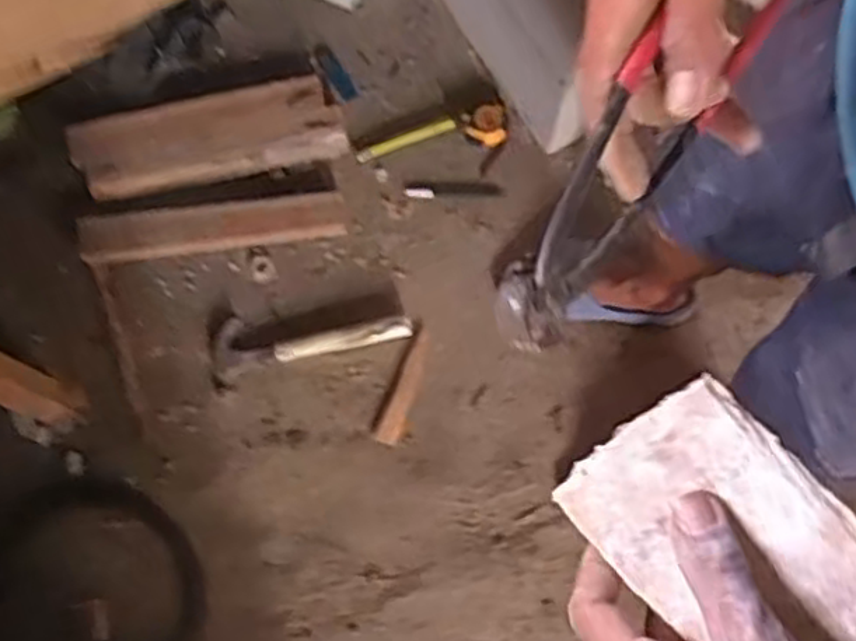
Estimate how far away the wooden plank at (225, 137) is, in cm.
133.5
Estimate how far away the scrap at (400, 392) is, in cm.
128.9
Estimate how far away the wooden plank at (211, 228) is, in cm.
130.7
